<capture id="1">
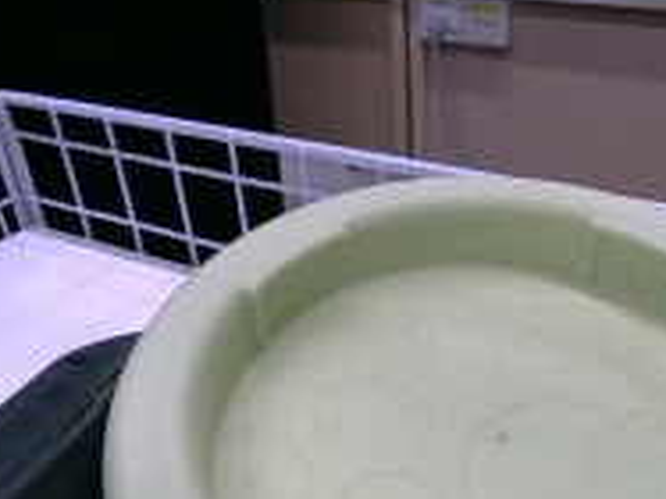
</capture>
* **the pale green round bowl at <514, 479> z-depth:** 7.9 centimeters
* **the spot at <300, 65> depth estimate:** 165.2 centimeters
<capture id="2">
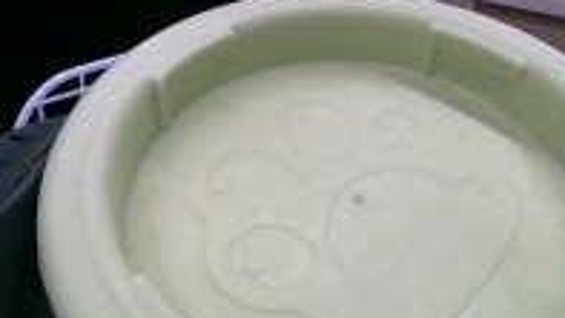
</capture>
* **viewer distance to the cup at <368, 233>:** 8.3 centimeters
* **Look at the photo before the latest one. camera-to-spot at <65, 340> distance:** 23.6 centimeters
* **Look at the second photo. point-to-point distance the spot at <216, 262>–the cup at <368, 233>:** 2.0 centimeters
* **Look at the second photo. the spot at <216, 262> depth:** 8.0 centimeters
